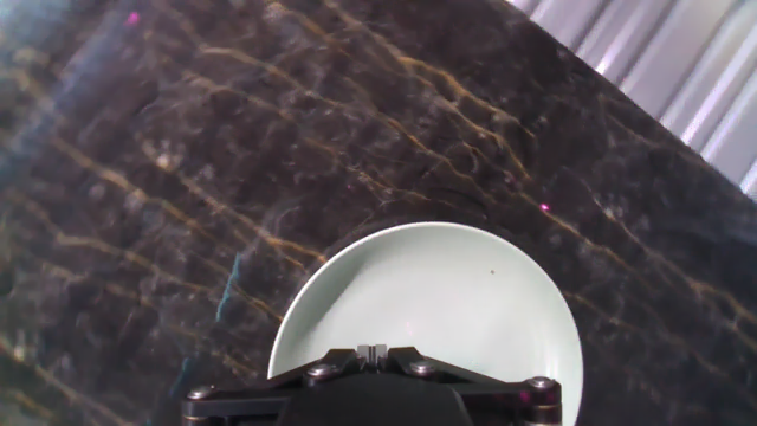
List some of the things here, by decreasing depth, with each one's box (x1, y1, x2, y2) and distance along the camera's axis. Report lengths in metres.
1. white corrugated panel: [510, 0, 757, 199]; 0.375 m
2. white bowl: [268, 222, 583, 426]; 0.353 m

